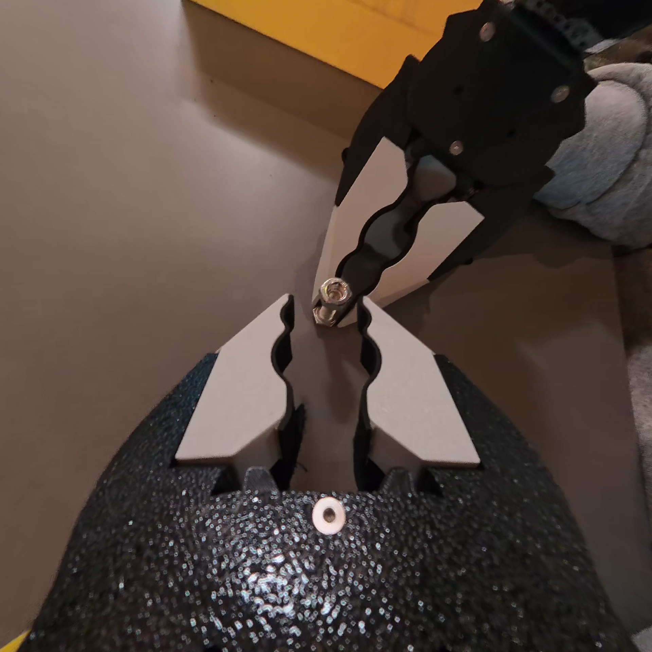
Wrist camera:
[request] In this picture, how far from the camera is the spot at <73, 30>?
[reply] 23.9 centimetres.
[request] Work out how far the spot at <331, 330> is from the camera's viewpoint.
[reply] 18.8 centimetres.
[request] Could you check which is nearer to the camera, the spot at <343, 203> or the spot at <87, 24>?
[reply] The spot at <343, 203>.
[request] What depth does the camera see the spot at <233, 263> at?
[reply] 19.4 centimetres.
